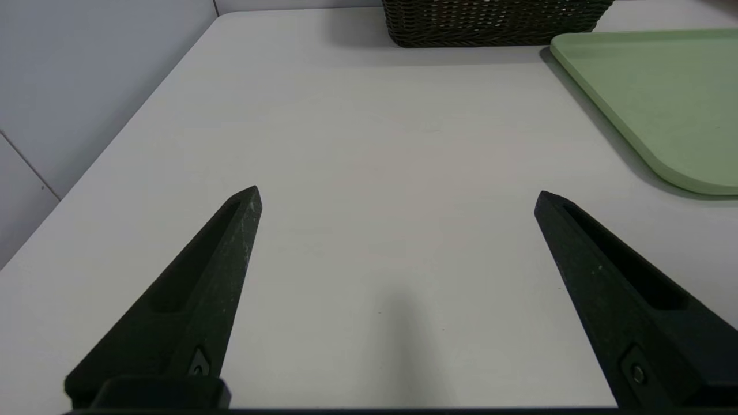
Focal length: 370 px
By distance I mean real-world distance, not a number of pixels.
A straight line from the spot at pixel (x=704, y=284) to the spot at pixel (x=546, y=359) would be 10.9 cm long.
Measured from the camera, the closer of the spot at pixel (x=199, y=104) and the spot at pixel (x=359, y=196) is the spot at pixel (x=359, y=196).
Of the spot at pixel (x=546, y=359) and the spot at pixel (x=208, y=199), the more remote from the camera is the spot at pixel (x=208, y=199).
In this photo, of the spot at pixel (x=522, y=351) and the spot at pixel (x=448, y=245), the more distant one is the spot at pixel (x=448, y=245).
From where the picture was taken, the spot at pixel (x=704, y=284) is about 20.4 cm away.
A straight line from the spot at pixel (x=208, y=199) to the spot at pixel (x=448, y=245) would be 17.0 cm long.
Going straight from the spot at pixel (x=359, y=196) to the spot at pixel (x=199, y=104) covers 20.9 cm.
